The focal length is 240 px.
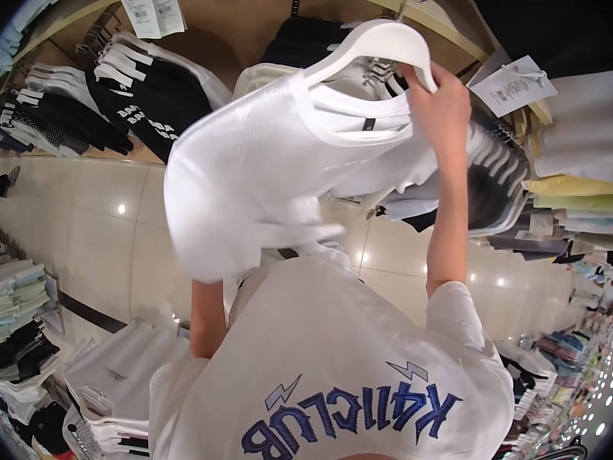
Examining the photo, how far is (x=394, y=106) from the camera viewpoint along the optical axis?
0.240 metres

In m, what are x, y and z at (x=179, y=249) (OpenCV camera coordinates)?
(-0.166, 0.025, 0.275)

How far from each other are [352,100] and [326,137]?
0.168 feet

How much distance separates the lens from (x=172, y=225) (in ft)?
0.816

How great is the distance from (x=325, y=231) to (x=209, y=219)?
41.3 centimetres

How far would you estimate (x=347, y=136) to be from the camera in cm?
24.5

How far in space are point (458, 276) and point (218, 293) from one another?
40.5cm

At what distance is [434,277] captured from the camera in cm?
35.8

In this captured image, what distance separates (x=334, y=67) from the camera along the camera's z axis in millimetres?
165

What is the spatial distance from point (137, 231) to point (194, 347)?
1.416m

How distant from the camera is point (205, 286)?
0.349 meters

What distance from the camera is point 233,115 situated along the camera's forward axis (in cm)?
18.0

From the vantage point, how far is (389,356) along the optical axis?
0.205m

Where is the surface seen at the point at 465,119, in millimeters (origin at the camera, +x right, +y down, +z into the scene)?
(191, -134, 212)

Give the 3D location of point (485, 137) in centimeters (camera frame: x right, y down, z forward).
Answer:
(53.5, -27.9, 51.0)

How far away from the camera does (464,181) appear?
0.252 meters

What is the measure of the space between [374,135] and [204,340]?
40.9 cm
